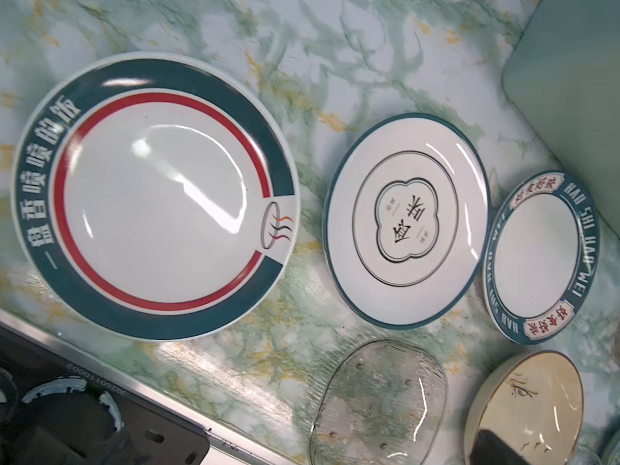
Operator: How wide is the red-ringed plate from the gripper's point of view?
Robot: 17.9 cm
Operator: Camera-to-red-ringed plate range?
Robot: 24.7 cm
